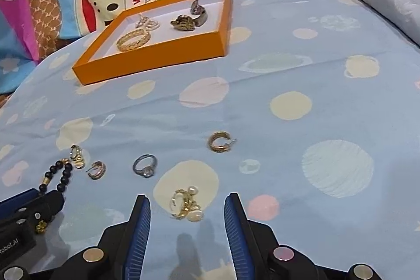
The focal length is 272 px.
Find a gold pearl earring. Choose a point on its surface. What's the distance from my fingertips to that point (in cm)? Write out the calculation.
Where the fingertips would meet: at (189, 211), depth: about 12.9 cm
Gold pearl earring: at (188, 203), depth: about 17.6 cm
Ahead = object depth - fingertip depth = 17.6 - 12.9 = 4.7 cm
Right of the fingertips: about 0.0 cm
Down from the fingertips: about 0.8 cm
Total distance = sqrt(ahead^2 + right^2 + down^2) = sqrt(4.7^2 + 0.0^2 + 0.8^2) = 4.8 cm
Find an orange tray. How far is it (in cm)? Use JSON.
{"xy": [150, 66], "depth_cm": 31.7}
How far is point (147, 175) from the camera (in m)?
0.206
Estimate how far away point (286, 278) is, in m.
0.067
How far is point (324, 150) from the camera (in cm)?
16.8
